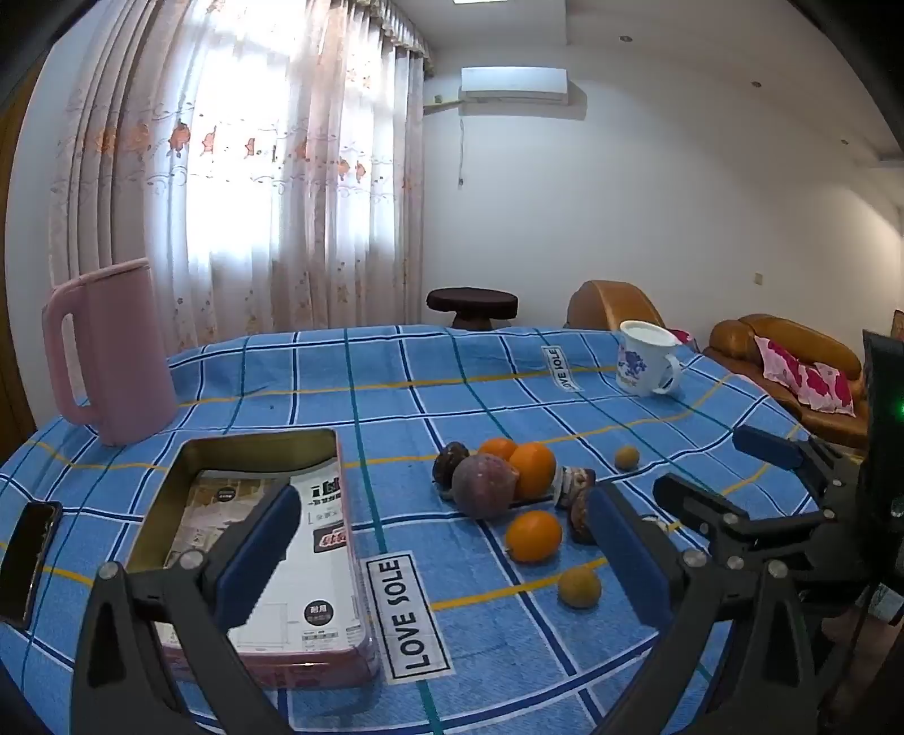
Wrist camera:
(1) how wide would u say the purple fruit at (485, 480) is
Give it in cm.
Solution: 4.7 cm.
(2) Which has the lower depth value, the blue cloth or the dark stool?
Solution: The blue cloth.
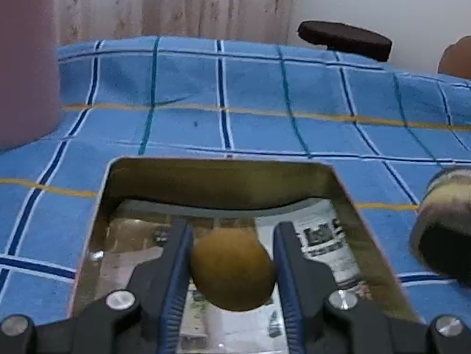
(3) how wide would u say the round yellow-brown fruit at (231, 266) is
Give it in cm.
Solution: 2.4 cm.
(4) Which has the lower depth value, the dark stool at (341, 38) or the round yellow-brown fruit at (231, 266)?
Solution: The round yellow-brown fruit.
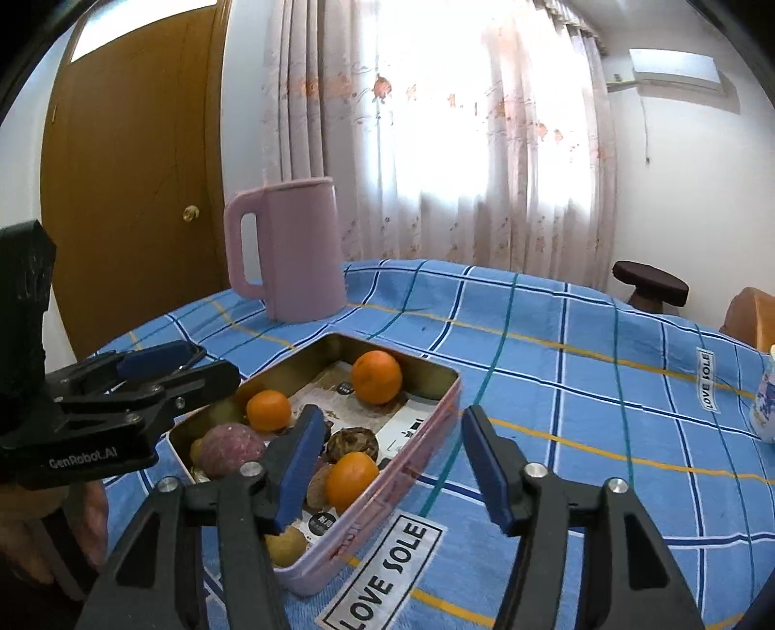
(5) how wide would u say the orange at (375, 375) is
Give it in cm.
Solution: 4.5 cm.
